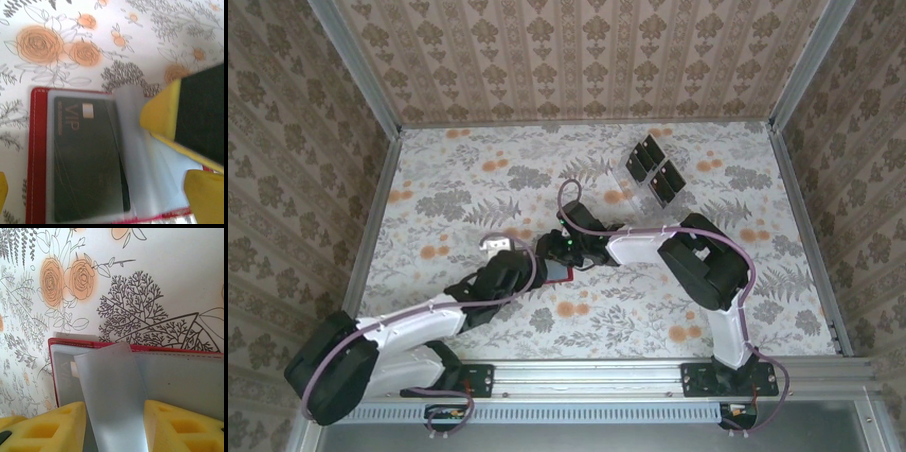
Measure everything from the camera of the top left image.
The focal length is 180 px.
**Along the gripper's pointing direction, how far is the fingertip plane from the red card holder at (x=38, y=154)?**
0.032 m

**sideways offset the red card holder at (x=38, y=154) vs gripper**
0.040 m left

